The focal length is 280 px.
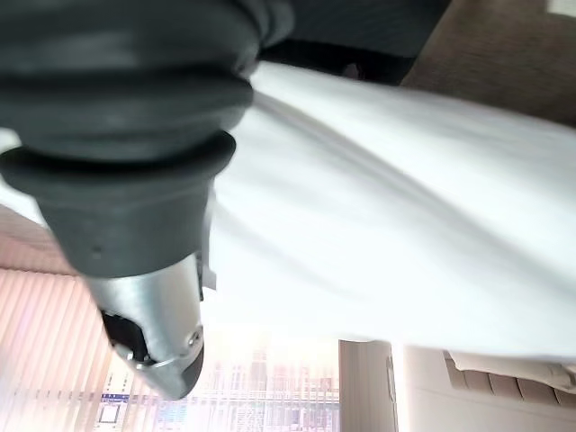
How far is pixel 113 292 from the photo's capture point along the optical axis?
180 mm

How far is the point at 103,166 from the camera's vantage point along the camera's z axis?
121 millimetres

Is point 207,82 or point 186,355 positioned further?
point 186,355

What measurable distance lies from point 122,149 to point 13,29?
5.0 centimetres

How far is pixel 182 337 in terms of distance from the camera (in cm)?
23.3

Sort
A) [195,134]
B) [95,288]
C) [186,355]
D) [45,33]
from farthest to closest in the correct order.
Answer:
[186,355], [95,288], [195,134], [45,33]

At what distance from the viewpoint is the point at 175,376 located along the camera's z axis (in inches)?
10.00

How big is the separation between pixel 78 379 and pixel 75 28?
78.78 inches

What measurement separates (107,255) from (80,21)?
0.369 ft

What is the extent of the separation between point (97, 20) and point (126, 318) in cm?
16.9

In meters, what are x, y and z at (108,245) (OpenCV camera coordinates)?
(-0.090, 0.009, 0.155)

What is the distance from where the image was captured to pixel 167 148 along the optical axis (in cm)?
12.3

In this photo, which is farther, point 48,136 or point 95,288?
point 95,288

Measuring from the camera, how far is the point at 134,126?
109mm

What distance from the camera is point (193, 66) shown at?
112mm

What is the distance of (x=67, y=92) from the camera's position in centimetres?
10.0

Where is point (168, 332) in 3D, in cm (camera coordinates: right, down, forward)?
(-8.1, 7.9, 21.8)

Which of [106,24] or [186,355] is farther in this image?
[186,355]

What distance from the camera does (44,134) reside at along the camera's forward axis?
0.109m

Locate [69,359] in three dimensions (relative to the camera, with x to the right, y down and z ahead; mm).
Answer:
(-1149, 734, 1579)

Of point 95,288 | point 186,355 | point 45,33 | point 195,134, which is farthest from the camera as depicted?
point 186,355

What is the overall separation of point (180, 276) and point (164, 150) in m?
0.101

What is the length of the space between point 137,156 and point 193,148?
0.079 ft
